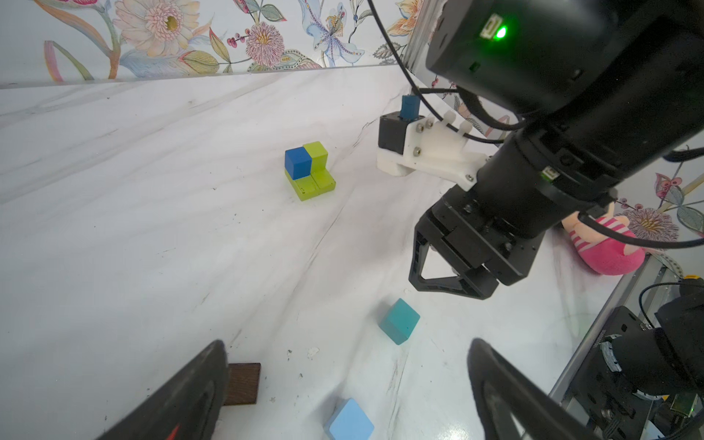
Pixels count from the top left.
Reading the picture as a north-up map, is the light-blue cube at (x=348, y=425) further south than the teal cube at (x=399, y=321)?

Yes

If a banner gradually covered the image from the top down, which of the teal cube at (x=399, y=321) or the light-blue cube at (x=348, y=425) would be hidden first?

The teal cube

